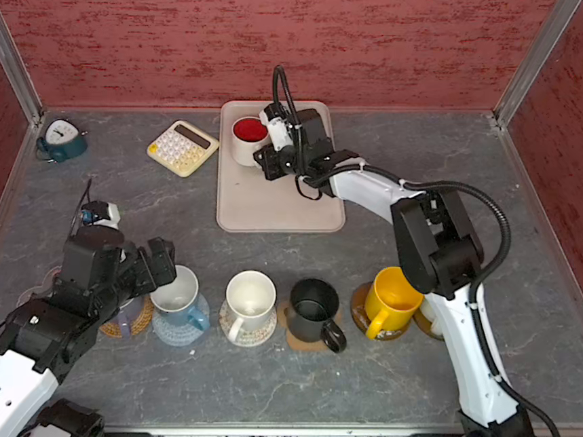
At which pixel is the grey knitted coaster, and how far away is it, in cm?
(186, 334), 88.3 cm
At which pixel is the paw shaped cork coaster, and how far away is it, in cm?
(296, 346), 86.5 cm
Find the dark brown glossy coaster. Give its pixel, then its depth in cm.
(358, 305), 91.5 cm
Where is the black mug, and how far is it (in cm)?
(313, 302), 90.1 cm
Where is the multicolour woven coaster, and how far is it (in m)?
(248, 336), 0.875 m
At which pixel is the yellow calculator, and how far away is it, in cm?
(182, 147), 114.1 cm
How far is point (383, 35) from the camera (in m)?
1.089
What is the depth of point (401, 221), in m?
0.639
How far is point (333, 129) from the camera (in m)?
1.187
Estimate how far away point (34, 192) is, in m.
1.087
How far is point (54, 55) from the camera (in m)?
1.145
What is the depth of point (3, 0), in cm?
103.7
